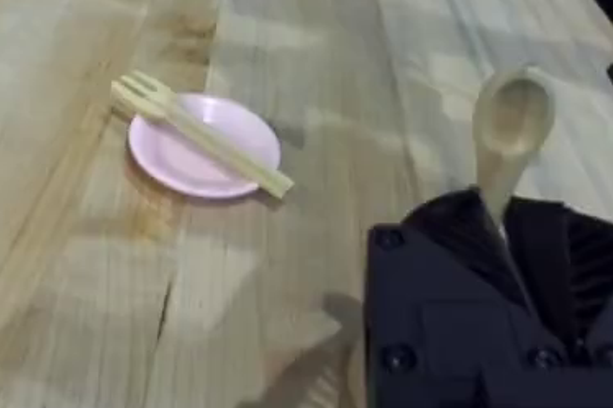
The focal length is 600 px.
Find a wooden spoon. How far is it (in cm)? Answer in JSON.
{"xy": [508, 130], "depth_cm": 20.2}
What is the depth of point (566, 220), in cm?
15.8
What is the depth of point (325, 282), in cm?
29.1
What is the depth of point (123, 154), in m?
0.308
